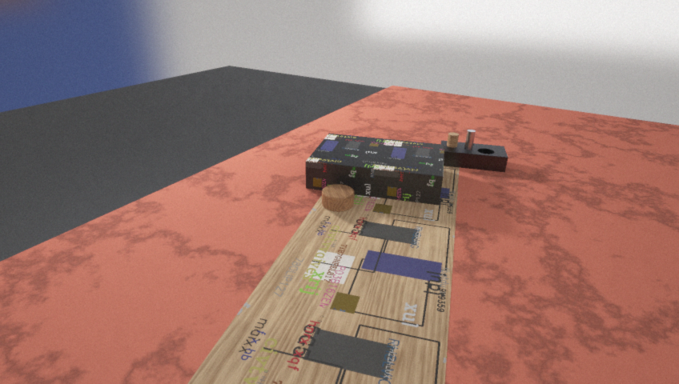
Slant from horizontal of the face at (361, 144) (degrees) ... 0
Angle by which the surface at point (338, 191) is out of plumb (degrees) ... 90
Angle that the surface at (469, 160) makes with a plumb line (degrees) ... 0
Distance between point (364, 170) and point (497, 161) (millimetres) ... 278
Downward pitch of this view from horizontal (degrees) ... 26
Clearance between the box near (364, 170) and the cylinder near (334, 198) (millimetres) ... 15
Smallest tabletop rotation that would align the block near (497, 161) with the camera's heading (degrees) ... 78
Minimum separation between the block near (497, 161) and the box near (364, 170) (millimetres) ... 20
